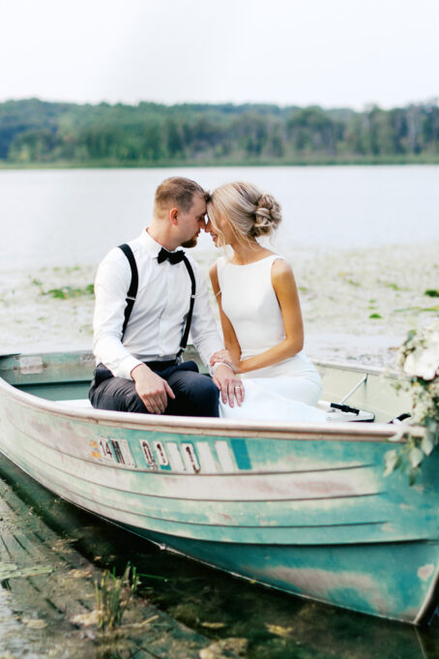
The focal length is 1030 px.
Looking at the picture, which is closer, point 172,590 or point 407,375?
point 407,375

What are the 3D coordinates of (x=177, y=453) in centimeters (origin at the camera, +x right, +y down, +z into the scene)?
(-17, 51, 421)

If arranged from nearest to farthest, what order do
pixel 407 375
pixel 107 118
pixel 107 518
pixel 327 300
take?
pixel 407 375 < pixel 107 518 < pixel 327 300 < pixel 107 118

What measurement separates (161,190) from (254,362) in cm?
89

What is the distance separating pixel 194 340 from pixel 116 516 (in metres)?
0.94

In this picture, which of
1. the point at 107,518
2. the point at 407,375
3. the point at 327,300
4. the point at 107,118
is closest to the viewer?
the point at 407,375

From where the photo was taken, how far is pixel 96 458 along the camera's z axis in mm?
4859

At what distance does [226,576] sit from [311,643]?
74 cm

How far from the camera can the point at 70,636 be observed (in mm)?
3947

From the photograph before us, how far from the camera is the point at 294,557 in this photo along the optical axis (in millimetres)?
4072

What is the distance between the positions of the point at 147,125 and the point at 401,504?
251ft

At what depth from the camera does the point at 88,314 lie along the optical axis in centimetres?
1216

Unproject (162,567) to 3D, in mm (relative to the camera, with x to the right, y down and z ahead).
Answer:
(-257, 1079, 4679)

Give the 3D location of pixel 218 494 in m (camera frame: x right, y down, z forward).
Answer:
(-0.01, 0.67, 4.16)

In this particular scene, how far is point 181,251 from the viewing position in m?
4.73

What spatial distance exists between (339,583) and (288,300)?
1.27 metres

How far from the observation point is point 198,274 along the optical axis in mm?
4858

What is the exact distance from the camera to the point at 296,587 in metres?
4.18

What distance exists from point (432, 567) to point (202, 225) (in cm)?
189

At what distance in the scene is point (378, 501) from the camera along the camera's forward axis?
3.65 m

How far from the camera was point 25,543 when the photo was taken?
511 cm

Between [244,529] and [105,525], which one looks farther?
[105,525]

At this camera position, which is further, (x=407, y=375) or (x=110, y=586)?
(x=110, y=586)
